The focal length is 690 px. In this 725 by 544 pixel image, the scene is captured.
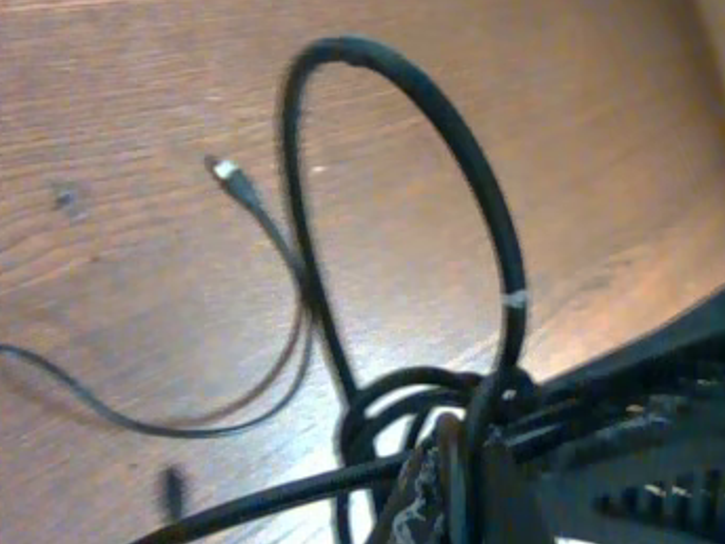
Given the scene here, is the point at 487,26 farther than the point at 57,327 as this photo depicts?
Yes

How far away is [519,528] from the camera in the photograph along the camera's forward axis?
69 millimetres

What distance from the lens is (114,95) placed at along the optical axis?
1.068ft

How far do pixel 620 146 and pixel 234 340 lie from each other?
1.385ft

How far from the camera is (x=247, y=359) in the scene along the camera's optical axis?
1.136ft

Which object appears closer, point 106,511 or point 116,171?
point 106,511

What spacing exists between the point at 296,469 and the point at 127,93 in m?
0.195

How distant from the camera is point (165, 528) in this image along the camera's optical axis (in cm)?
30.7

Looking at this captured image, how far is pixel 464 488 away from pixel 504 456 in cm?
1.0

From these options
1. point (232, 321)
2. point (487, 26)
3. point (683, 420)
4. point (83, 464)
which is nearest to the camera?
point (683, 420)

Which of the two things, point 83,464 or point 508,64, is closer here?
point 83,464

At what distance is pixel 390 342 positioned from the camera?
402 millimetres

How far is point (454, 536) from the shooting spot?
0.070 metres

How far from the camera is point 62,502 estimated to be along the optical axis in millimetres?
291

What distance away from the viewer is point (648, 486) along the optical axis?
0.120 m

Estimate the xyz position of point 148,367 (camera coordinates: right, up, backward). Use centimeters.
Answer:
(-9.0, -4.1, -31.8)

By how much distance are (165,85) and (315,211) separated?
3.84 inches

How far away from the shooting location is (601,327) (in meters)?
0.538

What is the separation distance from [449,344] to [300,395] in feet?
0.367

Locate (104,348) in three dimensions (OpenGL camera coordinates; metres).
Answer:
(-0.105, -0.032, -0.308)

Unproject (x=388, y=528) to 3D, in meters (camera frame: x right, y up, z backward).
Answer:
(0.003, -0.026, -0.072)

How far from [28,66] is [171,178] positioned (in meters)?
0.072

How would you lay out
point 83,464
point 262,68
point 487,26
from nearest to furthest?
point 83,464, point 262,68, point 487,26
